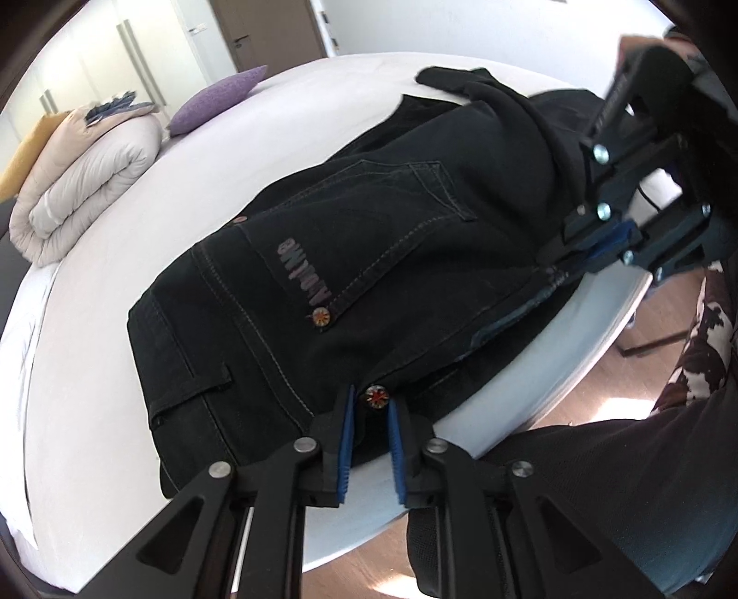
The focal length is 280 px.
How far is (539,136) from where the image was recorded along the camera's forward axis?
15.9 cm

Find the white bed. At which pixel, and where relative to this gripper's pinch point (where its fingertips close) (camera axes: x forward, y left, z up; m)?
(139, 194), offset (0.345, 0.566, 0.345)

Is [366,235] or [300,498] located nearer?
[300,498]

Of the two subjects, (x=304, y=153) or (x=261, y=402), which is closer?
(x=261, y=402)

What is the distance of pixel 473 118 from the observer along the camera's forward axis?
0.183 metres

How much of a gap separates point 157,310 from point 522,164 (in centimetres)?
27.9

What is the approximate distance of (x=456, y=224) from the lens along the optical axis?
0.155 meters

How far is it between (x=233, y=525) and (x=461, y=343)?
11.3 cm

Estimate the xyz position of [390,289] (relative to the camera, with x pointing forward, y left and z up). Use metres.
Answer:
(0.138, -0.011, 0.015)

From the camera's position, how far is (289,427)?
0.122 meters

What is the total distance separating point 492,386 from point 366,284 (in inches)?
3.09

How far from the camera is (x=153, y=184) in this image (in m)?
0.467

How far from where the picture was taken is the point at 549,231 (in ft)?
0.530

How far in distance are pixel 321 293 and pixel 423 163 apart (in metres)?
0.123

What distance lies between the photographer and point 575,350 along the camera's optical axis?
0.405ft

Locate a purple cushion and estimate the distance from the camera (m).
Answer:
[217,99], 0.632 m

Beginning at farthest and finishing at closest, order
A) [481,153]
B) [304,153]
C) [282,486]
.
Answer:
[304,153] > [481,153] > [282,486]

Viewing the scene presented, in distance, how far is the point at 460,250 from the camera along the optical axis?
145 millimetres

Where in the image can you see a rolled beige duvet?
[79,184]

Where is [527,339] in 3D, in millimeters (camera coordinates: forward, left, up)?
(130, -83, -10)
